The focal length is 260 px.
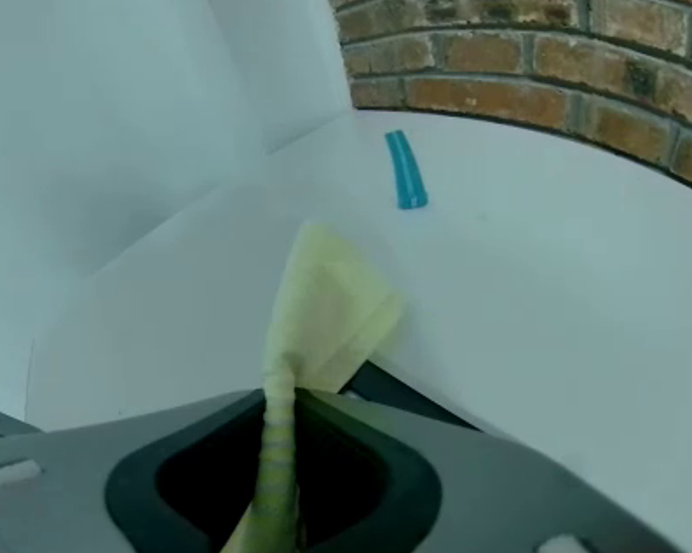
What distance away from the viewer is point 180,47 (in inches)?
8.41

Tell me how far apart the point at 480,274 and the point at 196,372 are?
0.182 metres

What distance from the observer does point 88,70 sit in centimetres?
15.1

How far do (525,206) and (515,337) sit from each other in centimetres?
11.9

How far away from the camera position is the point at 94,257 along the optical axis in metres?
0.244

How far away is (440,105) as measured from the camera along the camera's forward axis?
0.343 metres

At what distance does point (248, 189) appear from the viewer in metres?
0.289

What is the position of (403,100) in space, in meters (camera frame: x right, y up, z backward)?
(0.102, 0.273, -0.372)

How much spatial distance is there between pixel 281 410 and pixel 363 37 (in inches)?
19.14

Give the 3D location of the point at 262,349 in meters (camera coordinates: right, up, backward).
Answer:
(-0.047, -0.043, -0.143)

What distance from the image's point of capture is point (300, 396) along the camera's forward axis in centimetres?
9.7

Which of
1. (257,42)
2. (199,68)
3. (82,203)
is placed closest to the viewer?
(82,203)

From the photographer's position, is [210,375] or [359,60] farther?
[359,60]

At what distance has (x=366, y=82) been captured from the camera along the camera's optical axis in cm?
38.6

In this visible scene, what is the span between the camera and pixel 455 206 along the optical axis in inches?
8.08

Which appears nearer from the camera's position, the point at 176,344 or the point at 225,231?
the point at 176,344

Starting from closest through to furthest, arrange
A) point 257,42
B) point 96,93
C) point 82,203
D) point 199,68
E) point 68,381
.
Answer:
point 68,381
point 96,93
point 82,203
point 199,68
point 257,42

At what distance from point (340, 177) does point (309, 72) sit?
0.244m

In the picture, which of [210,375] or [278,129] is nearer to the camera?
[210,375]

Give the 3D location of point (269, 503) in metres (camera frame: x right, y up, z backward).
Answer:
(-0.026, -0.092, -0.084)

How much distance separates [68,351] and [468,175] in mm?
407

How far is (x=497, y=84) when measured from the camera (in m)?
0.275

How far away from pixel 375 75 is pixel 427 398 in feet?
1.490
